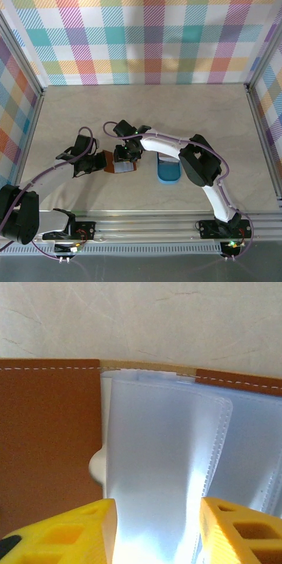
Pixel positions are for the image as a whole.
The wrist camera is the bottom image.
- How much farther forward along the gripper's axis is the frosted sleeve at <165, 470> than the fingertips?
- 11 mm
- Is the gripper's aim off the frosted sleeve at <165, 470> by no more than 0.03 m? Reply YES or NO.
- YES
